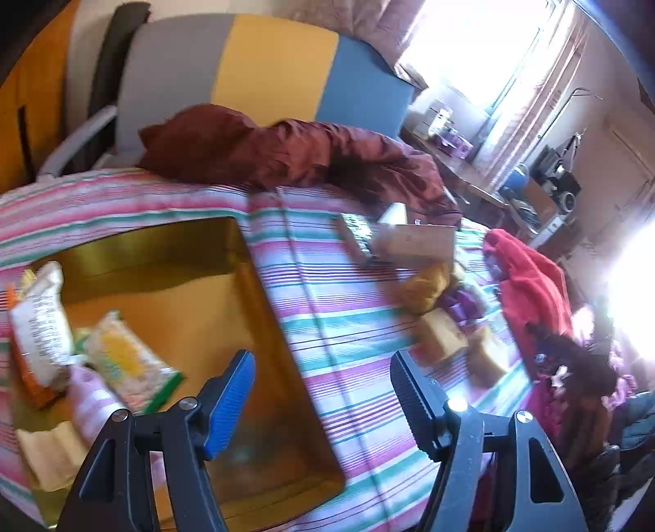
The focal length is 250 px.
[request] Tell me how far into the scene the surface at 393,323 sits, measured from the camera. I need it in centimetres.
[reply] about 31.4 cm
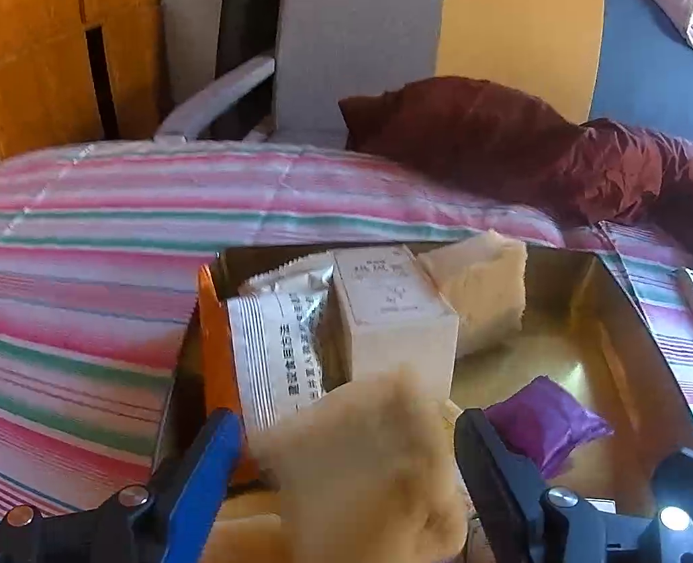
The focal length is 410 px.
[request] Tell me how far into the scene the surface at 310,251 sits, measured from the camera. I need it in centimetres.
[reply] about 26.0 cm
